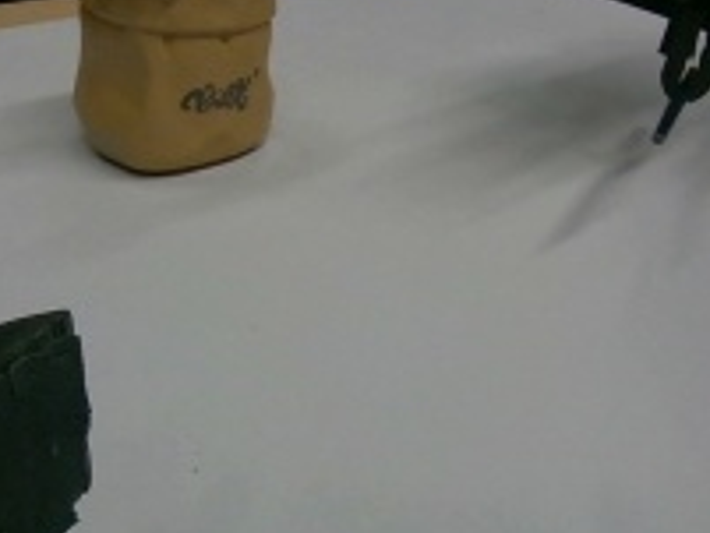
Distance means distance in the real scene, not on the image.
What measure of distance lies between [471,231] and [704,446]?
129mm

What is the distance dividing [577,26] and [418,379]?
0.450 m

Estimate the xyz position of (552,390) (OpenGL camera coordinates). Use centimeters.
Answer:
(6.4, -4.0, -24.1)

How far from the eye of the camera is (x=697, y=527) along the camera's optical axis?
0.657ft

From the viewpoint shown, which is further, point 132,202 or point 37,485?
point 132,202

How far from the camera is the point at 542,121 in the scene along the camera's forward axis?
0.428 metres

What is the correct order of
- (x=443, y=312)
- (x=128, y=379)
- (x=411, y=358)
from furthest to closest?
(x=443, y=312) > (x=411, y=358) > (x=128, y=379)

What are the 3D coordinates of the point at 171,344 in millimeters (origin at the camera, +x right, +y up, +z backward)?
(-57, -24, -239)

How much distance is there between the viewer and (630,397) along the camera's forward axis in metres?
0.243

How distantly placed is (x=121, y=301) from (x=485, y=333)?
122 mm

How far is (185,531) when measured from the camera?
0.183m

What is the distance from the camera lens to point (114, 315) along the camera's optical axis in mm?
247

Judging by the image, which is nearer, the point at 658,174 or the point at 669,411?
the point at 669,411

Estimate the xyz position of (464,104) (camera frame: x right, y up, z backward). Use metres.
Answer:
(0.062, 0.090, -0.433)

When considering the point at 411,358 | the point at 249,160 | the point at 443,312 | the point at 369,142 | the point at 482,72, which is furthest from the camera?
the point at 482,72

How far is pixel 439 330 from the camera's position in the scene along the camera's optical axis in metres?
0.261

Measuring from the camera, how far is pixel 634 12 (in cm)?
65.5

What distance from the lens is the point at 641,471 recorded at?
0.216m

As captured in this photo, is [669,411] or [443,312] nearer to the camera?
[669,411]

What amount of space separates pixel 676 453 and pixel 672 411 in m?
0.019

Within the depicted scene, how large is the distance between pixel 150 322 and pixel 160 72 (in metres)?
0.109

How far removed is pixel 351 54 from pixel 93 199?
0.741 feet

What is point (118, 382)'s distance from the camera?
222 millimetres
